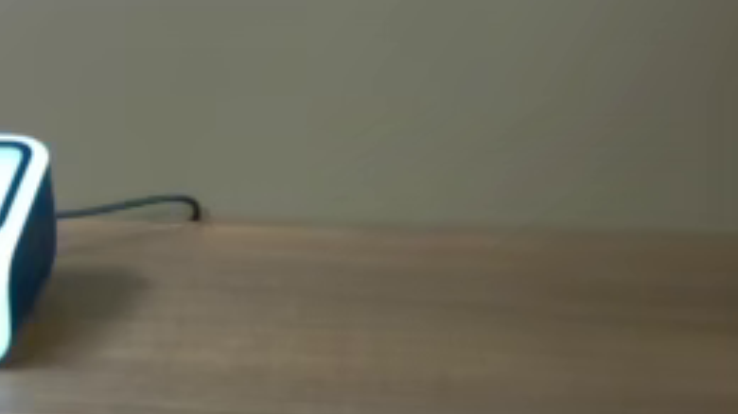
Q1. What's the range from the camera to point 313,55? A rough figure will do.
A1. 597 mm

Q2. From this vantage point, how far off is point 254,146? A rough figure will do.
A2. 623 mm

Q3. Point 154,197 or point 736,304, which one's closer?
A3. point 736,304

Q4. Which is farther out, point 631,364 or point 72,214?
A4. point 72,214

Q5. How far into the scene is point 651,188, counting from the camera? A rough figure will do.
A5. 632 mm

